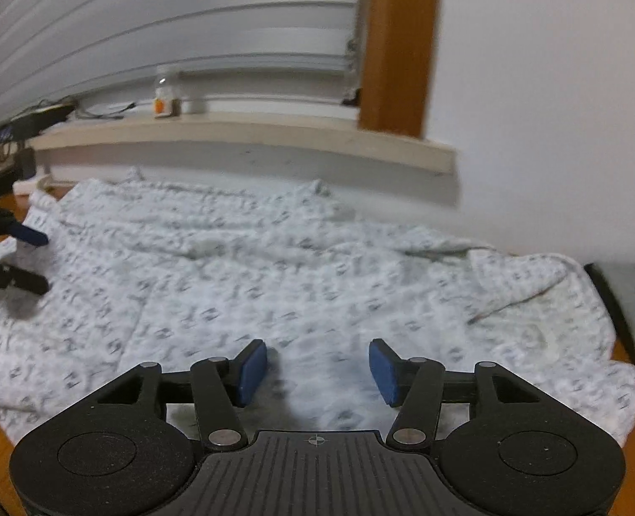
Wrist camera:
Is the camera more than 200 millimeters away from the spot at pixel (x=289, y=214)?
yes
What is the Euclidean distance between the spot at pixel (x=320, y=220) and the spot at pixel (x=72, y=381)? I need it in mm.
262
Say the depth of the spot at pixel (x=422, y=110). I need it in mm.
316
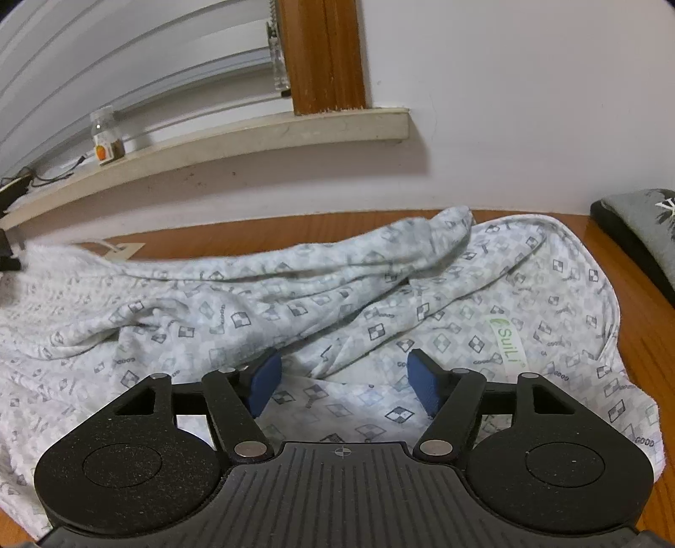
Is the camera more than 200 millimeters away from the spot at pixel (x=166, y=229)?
yes
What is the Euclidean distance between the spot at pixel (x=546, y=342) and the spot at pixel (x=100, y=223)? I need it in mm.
566
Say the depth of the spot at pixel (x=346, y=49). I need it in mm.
237
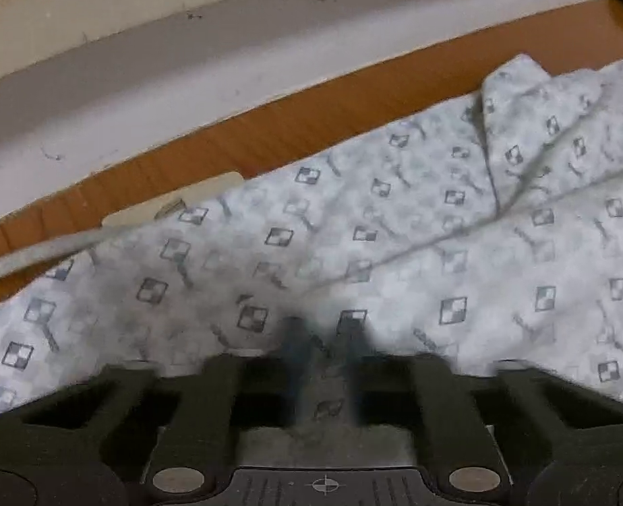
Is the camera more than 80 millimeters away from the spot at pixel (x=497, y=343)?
yes
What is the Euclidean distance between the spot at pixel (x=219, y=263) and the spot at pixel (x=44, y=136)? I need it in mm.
97
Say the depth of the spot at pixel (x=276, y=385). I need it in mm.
97
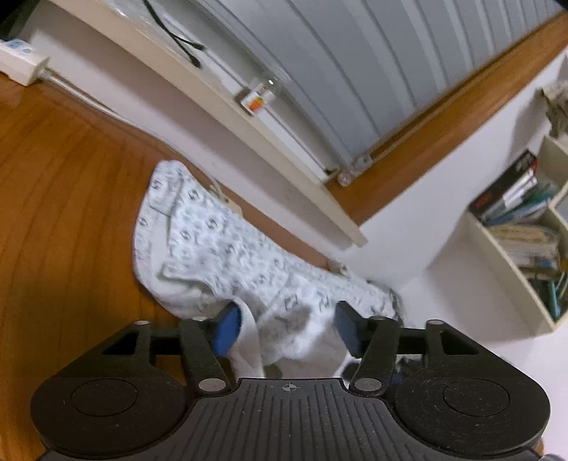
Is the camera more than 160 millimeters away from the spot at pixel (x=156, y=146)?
yes
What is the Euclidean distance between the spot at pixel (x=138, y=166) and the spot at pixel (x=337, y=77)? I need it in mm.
373
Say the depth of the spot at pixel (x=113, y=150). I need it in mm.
230
